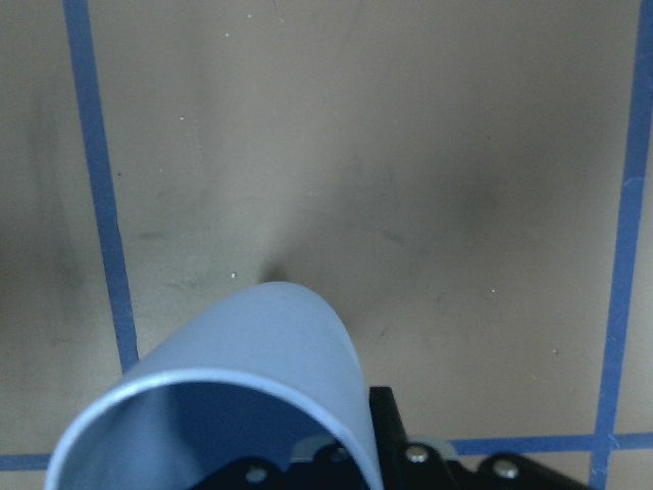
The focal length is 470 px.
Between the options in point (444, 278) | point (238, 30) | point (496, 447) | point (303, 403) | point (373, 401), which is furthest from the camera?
point (496, 447)

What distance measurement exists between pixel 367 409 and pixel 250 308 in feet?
0.174

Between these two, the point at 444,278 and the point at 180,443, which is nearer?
the point at 180,443

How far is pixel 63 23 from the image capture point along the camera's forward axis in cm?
19.2

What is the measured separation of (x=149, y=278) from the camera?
220mm

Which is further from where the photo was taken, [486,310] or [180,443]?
[486,310]

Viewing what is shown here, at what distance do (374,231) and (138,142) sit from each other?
0.362 ft

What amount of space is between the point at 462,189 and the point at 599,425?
5.64 inches

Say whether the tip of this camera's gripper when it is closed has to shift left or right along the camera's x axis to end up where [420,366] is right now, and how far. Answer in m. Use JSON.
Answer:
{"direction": "right", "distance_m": 0.033}

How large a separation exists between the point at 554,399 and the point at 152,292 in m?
0.203

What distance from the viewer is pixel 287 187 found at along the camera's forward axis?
209mm

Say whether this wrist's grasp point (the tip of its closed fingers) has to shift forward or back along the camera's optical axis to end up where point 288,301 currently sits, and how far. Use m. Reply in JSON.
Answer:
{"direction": "forward", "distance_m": 0.022}

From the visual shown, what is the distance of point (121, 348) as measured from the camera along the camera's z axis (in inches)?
9.03

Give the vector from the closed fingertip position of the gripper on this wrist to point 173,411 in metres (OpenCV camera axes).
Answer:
(-0.066, 0.001, 0.005)

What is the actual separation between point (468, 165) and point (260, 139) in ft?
0.299

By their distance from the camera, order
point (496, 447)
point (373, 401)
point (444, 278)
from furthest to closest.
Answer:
point (496, 447), point (444, 278), point (373, 401)

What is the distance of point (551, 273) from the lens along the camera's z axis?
0.219 m

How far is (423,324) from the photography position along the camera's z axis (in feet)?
0.741

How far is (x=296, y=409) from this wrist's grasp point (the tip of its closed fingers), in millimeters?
37

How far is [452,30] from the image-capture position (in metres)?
0.193

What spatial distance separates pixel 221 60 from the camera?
7.72 inches

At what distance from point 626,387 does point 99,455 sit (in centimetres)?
23.6

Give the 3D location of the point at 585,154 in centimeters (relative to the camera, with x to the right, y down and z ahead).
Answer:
(11.1, -3.9, 20.6)

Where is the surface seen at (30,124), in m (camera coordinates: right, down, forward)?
(-0.128, -0.052, 0.202)

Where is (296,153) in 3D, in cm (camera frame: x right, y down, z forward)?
(-1.4, -4.0, 20.6)

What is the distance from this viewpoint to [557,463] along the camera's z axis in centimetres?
24.6
